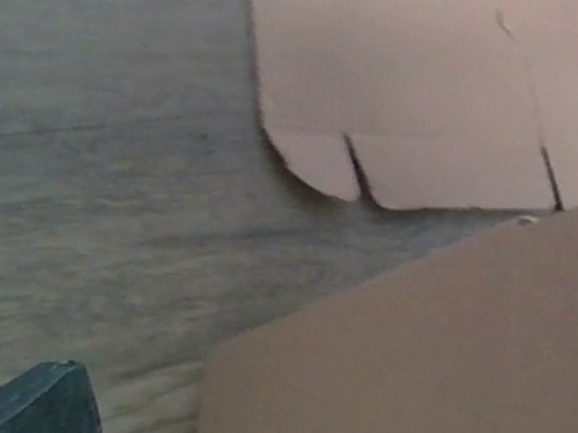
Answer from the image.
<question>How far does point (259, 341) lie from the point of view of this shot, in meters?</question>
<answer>0.344 m from the camera.</answer>
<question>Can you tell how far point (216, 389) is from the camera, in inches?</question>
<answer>15.1 in or so.</answer>
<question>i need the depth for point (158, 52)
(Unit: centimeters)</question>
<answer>It's about 45.1 cm away.</answer>
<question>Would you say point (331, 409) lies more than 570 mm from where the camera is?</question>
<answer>No</answer>
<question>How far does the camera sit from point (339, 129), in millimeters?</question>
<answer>It's roughly 487 mm from the lens.</answer>
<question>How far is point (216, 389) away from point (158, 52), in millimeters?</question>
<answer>Close to 201 mm.</answer>
